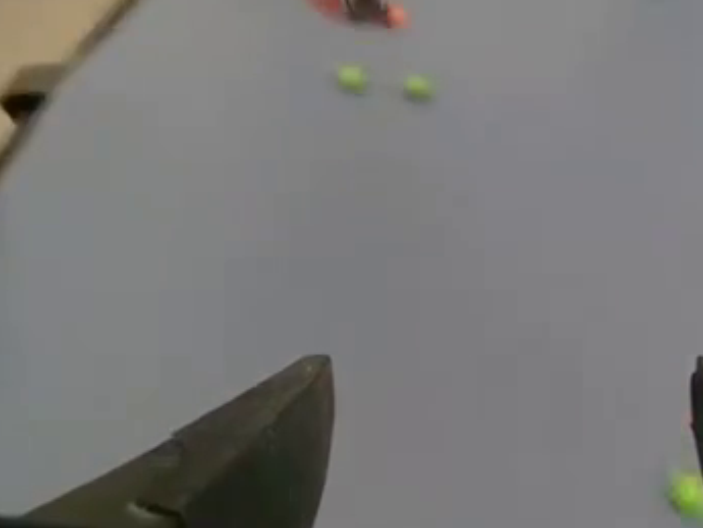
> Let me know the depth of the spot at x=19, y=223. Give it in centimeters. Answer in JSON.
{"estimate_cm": 34.7}
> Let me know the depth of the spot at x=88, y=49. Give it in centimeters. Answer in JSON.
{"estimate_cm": 42.3}
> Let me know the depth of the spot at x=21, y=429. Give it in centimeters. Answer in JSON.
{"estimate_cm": 28.0}
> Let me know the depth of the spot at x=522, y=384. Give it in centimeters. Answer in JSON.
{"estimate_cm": 24.9}
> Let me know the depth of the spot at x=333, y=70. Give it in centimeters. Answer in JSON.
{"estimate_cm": 37.8}
